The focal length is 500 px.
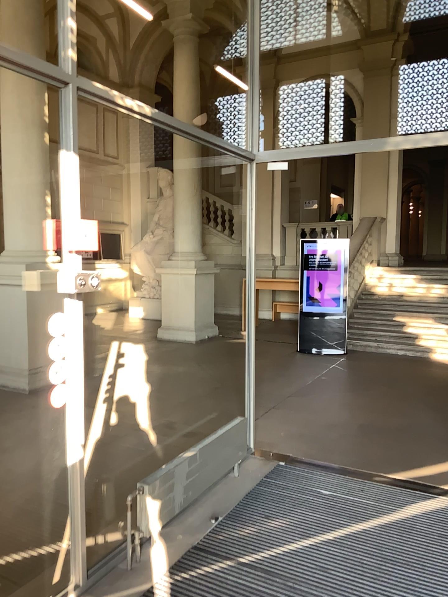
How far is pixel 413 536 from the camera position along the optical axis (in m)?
2.77

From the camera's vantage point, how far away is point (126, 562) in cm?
252

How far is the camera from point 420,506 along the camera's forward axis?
3.10 metres

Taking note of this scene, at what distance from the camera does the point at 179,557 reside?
2580 millimetres

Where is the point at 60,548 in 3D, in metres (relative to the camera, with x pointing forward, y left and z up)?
(2.45, 0.80, -1.27)

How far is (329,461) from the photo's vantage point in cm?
376

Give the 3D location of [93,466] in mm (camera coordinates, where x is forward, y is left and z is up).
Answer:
(3584, 937, -1261)

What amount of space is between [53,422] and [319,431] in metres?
2.39

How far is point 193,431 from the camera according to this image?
4.43 metres

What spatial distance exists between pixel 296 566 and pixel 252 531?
0.37 metres

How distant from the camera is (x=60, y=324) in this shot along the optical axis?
2150 mm

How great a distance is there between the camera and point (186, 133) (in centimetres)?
289

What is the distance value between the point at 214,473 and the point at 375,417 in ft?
7.13

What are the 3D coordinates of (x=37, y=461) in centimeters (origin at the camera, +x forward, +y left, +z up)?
(369, 138, -126)

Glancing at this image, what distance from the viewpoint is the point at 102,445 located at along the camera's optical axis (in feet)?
12.8

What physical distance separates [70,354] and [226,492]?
1.64m
